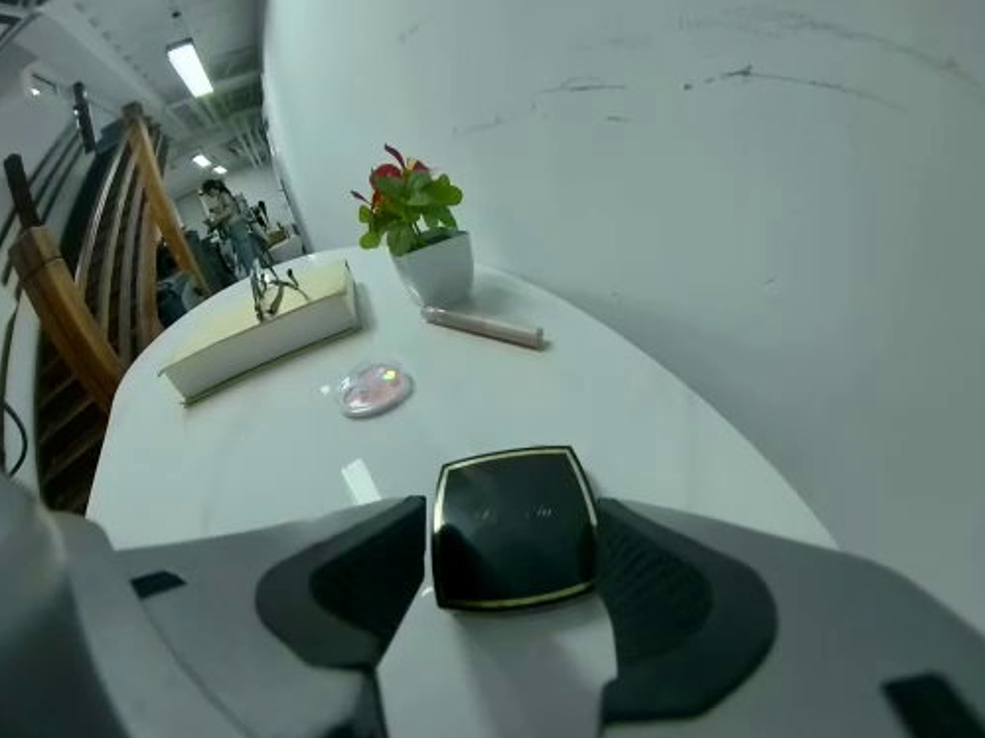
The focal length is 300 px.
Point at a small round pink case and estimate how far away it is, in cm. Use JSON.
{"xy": [374, 389], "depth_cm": 21.5}
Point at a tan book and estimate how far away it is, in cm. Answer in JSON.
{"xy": [259, 330], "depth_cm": 24.4}
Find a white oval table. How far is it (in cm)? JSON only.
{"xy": [697, 415], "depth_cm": 15.6}
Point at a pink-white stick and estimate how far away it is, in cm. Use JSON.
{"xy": [482, 326], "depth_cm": 24.8}
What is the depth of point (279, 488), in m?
0.151
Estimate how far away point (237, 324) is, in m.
0.245
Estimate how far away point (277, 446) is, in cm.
17.8
